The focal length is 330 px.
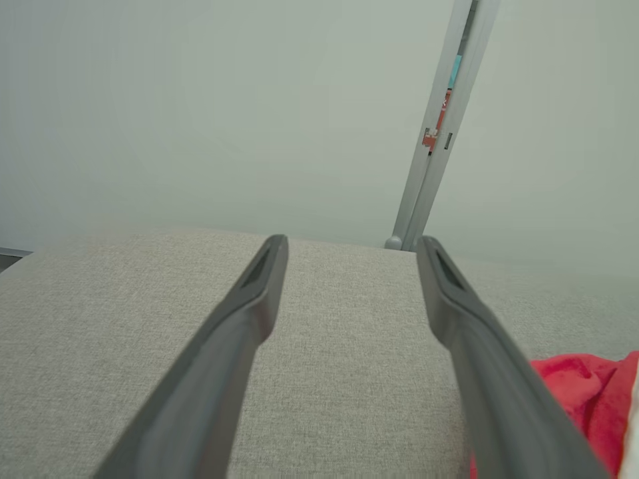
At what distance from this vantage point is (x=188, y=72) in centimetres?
60.2

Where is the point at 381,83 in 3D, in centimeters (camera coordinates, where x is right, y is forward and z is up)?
(11.9, 60.2, 29.9)

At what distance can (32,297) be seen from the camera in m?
0.305

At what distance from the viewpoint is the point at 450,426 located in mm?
231

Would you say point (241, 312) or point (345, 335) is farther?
point (345, 335)

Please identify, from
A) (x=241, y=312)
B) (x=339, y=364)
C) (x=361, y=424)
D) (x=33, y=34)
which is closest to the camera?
(x=241, y=312)

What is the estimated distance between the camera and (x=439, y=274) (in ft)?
0.279

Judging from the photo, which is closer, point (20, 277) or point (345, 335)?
point (345, 335)

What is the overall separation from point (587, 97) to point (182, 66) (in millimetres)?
796

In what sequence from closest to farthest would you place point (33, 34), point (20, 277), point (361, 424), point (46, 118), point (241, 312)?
point (241, 312), point (361, 424), point (20, 277), point (33, 34), point (46, 118)

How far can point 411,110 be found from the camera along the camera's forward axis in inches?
24.58

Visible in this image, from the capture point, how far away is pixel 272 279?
87 millimetres

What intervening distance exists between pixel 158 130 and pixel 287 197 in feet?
0.938

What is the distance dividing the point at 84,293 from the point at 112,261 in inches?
2.07

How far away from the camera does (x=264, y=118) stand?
64.0cm

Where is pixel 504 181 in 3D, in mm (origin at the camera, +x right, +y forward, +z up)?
(414, 693, 131)

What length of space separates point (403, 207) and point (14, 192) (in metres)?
0.864

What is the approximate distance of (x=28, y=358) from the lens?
0.247 meters

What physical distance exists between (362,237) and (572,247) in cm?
54.0

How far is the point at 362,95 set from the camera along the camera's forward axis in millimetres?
614

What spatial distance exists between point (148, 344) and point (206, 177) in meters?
0.497

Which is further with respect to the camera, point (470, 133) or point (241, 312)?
point (470, 133)

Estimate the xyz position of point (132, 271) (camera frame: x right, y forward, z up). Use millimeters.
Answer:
(-192, 346, -33)
